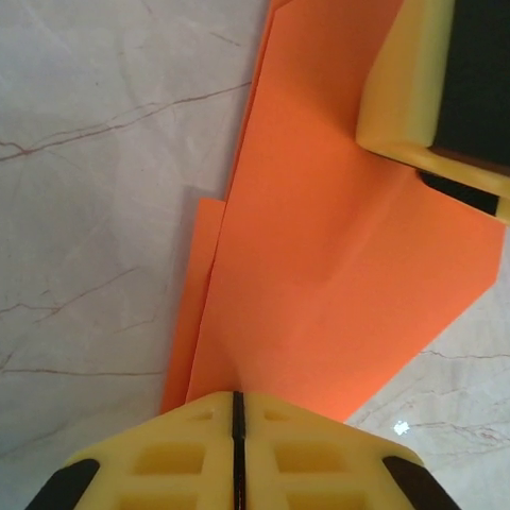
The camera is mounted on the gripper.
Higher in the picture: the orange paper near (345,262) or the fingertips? the orange paper near (345,262)
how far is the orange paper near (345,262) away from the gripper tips around 44 millimetres
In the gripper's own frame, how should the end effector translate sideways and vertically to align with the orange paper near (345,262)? right by 27 millimetres / up by 25 millimetres
